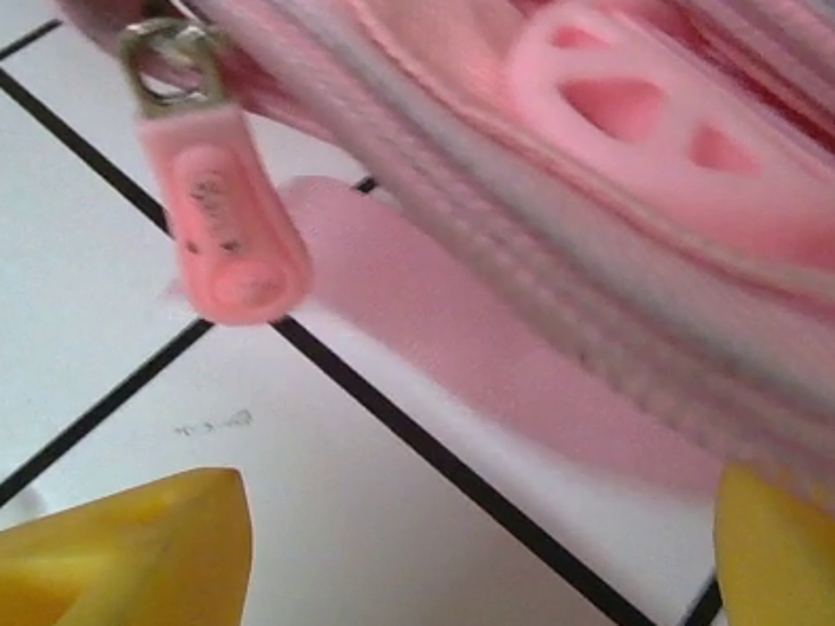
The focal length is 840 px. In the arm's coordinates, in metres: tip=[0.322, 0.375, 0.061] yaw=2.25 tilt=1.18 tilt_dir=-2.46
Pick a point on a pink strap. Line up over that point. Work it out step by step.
Pink strap: pixel (480, 322)
Where the gripper would land: (475, 622)
Gap right in the image: about 0.002 m
Gap up in the image: about 0.052 m
Image right, in the arm's axes = (cos(yaw), sin(yaw)) = (cos(2.25), sin(2.25)) = (-0.628, 0.778)
Image up, in the arm's axes = (-sin(yaw), cos(yaw)) = (-0.778, -0.628)
Move = gap right * image right + gap up * image up = 0.002 * (-0.628, 0.778) + 0.052 * (-0.778, -0.628) = (-0.042, -0.031) m
Goal = tip + move = (0.322, 0.375) + (-0.042, -0.031) = (0.280, 0.344) m
Length of the move = sqrt((-0.042)^2 + (-0.031)^2) = 0.052 m
Lined up before moving (within 0.02 m)? 0.052 >= 0.02, so no
